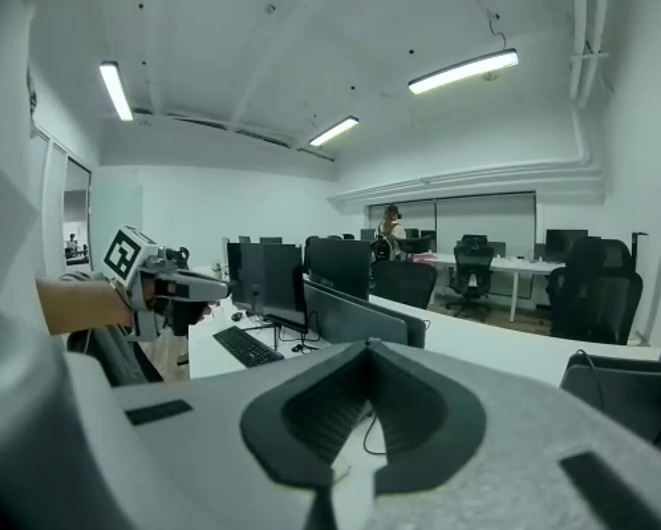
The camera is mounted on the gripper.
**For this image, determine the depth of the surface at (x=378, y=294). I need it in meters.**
1.607

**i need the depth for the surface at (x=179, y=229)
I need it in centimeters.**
338.1

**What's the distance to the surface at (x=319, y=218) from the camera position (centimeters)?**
508.1

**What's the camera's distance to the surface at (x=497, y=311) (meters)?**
2.380

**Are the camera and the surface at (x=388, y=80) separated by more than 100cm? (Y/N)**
Y

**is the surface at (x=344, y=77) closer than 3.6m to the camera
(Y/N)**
Y

